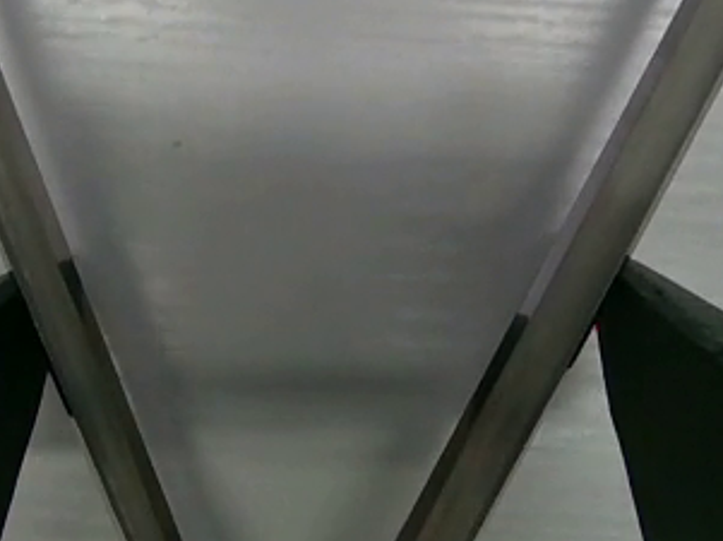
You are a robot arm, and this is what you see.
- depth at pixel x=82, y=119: 14 cm.
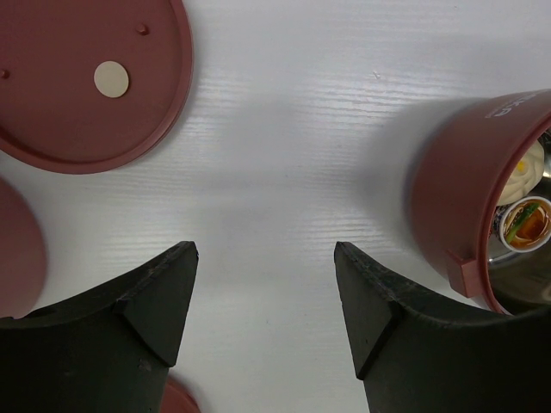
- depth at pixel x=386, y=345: 8 cm.
